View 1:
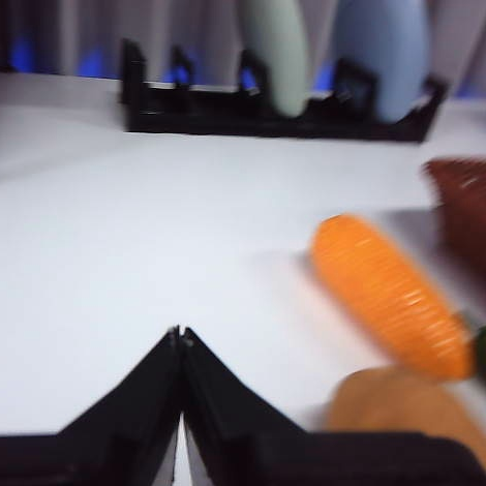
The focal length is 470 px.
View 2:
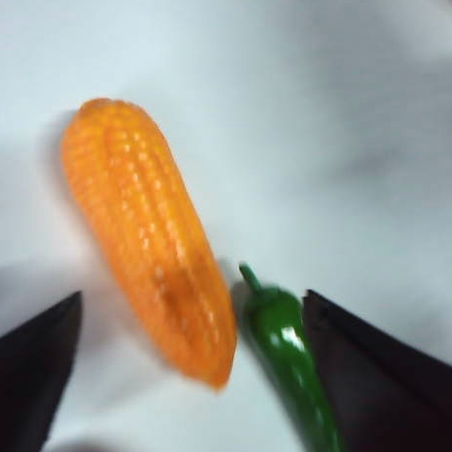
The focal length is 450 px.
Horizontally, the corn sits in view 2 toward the left.
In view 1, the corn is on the right.
